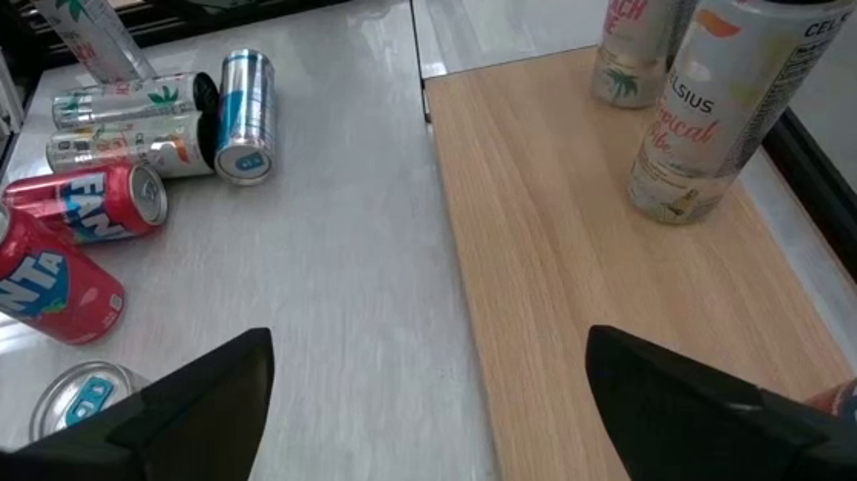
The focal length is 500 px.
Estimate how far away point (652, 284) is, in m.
0.316
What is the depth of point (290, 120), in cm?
51.2
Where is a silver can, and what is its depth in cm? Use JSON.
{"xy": [98, 382], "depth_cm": 24.3}
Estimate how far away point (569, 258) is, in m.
0.334
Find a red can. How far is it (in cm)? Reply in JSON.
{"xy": [6, 261], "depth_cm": 31.7}
